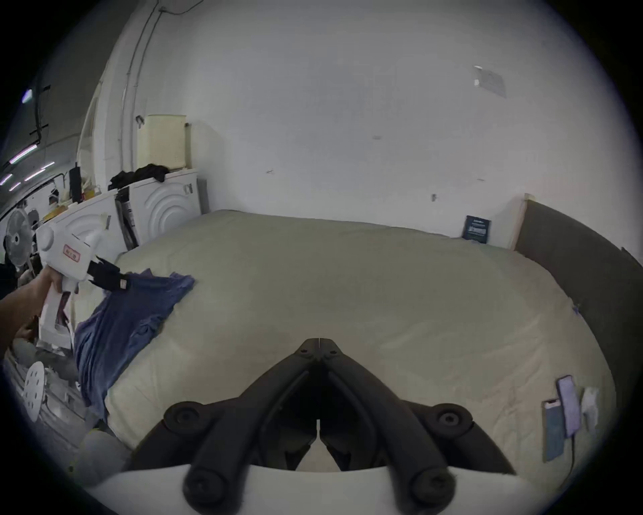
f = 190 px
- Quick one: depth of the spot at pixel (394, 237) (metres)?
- 0.791m
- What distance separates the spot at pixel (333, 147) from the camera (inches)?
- 36.5in
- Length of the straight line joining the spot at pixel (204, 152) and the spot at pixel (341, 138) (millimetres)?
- 1083mm
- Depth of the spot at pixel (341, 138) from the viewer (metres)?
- 0.893m
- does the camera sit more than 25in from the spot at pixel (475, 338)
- no
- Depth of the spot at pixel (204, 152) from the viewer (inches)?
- 45.7in
